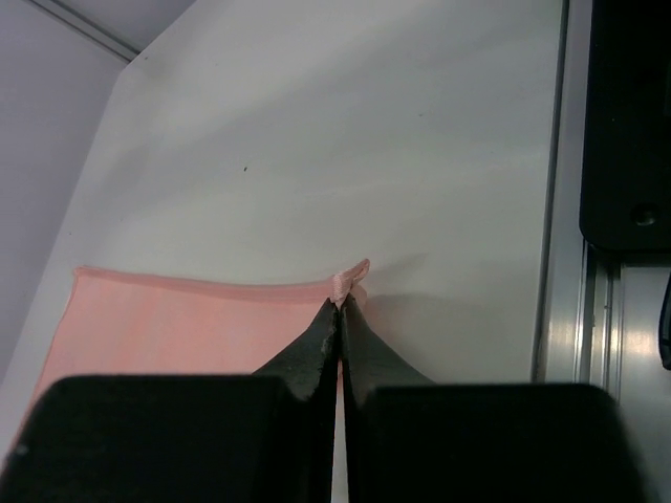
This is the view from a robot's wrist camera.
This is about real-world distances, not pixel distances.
Question: If I drew a straight line from the spot at (27, 197) to the spot at (171, 192), how long would it be?
Answer: 0.417 m

Question: If I drew a straight line from the spot at (282, 117) to the spot at (393, 246), how long would it be?
Answer: 0.141 m

Question: If I drew a straight line from the spot at (439, 96) to the spot at (147, 414), how long would it be?
Answer: 0.178 m

Question: Give the depth of the spot at (393, 246) relative to the camera.
Answer: 0.171 m

Question: Which is the more faraway one, the spot at (27, 197) or the spot at (282, 117)?
Answer: the spot at (27, 197)

